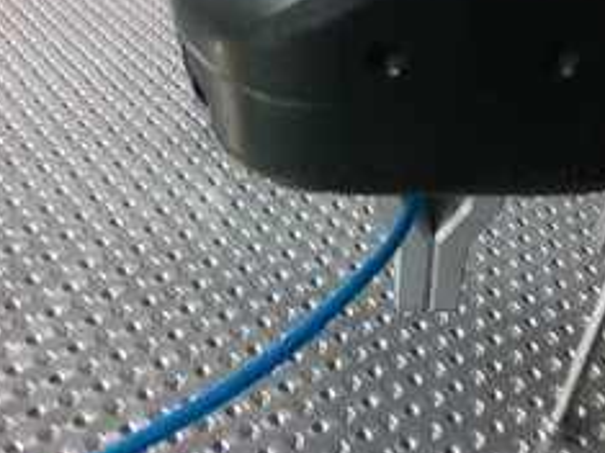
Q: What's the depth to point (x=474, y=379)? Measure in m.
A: It's about 0.385 meters away.
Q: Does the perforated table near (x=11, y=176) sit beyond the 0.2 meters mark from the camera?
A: Yes.
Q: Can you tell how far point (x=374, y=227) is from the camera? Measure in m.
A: Its depth is about 0.479 meters.
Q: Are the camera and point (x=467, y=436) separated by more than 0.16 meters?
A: Yes.
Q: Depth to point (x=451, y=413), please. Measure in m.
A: It's 0.361 meters away.
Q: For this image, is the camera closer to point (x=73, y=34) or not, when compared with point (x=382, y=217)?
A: No.
